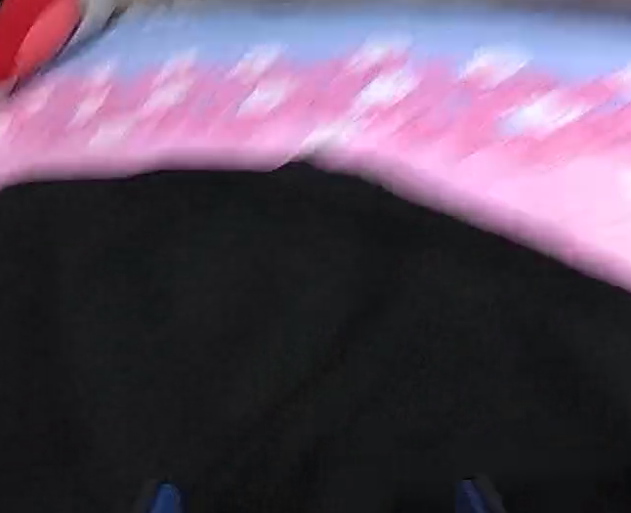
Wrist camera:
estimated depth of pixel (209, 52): 440 millimetres.
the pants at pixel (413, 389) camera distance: 186 millimetres.
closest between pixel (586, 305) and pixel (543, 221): Pixel (586, 305).
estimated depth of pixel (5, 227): 326 millimetres.
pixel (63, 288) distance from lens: 268 millimetres.
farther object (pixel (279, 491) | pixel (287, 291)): Pixel (287, 291).
